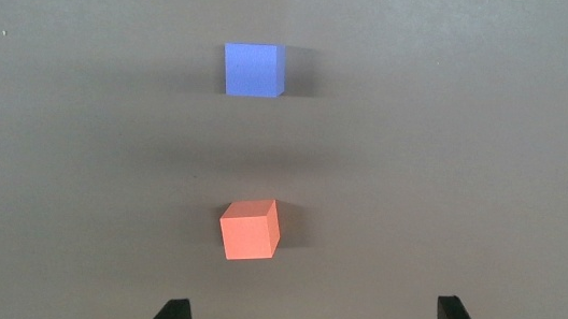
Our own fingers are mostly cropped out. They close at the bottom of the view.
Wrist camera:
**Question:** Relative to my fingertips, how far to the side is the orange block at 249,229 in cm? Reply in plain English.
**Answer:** Best guess: 10.7 cm left.

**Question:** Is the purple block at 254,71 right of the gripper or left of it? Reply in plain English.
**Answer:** I'd say left.

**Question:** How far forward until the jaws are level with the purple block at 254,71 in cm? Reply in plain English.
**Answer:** Still 33.4 cm.

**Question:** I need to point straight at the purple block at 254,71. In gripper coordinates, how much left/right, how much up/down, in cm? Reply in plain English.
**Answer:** Move 8.8 cm left and 11.7 cm up.

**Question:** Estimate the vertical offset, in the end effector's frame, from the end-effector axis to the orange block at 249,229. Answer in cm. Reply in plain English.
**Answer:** Move the gripper 8.2 cm down.

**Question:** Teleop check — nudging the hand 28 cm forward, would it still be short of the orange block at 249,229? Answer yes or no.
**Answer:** Yes

